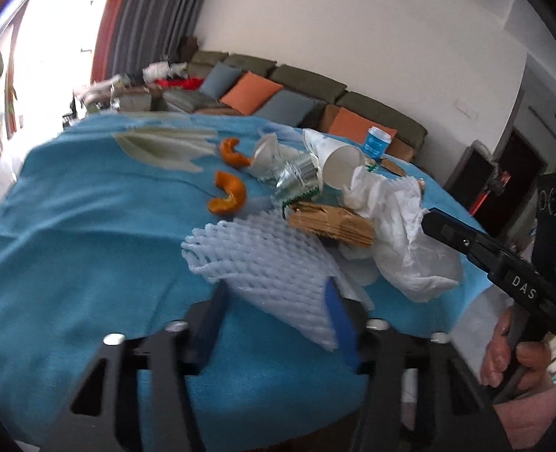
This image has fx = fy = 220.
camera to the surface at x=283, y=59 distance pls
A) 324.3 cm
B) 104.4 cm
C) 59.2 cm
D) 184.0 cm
D)
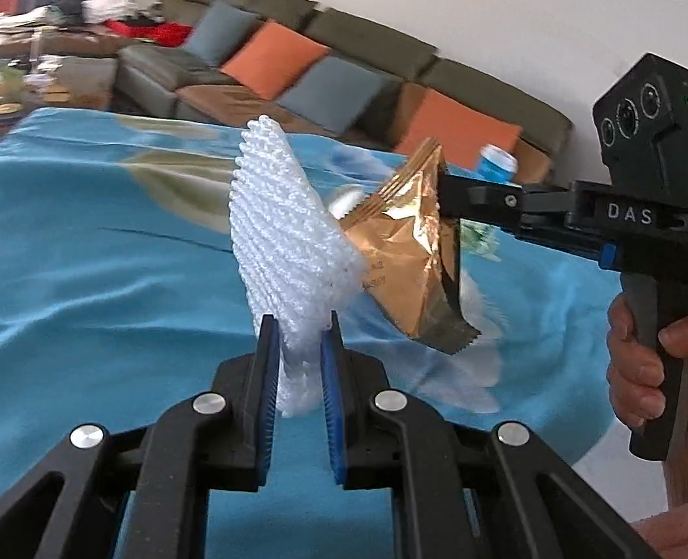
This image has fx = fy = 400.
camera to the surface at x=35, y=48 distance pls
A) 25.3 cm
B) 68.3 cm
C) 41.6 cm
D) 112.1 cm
D)
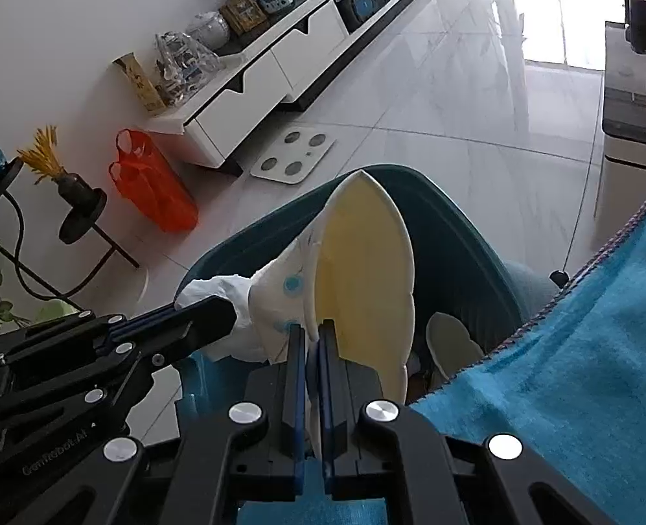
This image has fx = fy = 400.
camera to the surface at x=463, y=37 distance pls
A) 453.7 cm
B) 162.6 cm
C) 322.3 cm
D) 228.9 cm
B)
